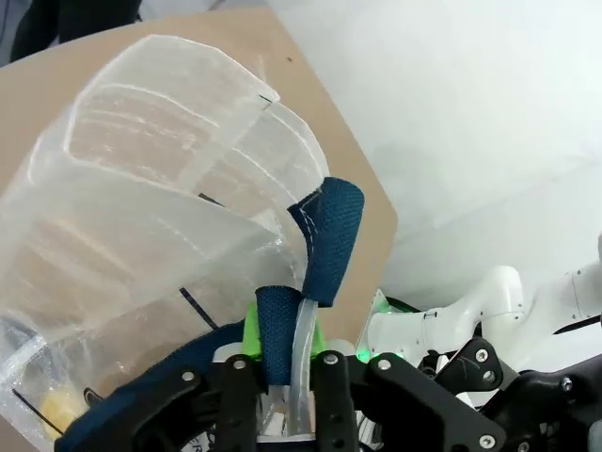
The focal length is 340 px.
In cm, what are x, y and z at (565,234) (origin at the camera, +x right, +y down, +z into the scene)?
(104.6, -3.8, 110.3)

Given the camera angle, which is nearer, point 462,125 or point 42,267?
point 42,267

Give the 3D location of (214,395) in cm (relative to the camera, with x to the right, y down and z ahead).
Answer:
(-2.9, 4.7, 9.5)

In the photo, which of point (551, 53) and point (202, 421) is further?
point (551, 53)

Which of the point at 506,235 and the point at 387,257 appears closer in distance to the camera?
the point at 387,257

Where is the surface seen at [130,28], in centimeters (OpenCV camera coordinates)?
(-23.3, -28.1, 34.1)

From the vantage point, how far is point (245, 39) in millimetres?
528

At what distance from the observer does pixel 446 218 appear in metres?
1.360

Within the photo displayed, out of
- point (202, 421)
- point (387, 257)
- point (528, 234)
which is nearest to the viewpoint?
point (202, 421)

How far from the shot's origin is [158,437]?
8.1 centimetres

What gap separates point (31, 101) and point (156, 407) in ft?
1.094

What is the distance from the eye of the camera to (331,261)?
0.122m

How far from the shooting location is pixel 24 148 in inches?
8.96

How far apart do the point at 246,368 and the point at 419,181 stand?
4.412ft

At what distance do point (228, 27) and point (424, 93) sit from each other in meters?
0.853

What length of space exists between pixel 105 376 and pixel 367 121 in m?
1.270

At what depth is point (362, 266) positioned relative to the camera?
625mm

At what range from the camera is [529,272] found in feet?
4.148

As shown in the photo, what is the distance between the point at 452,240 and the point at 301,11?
1153mm

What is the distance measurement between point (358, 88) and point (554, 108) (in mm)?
747

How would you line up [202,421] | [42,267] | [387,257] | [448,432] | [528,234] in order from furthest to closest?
[528,234] → [387,257] → [42,267] → [202,421] → [448,432]

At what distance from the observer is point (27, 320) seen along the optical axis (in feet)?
0.709

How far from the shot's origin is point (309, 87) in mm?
659
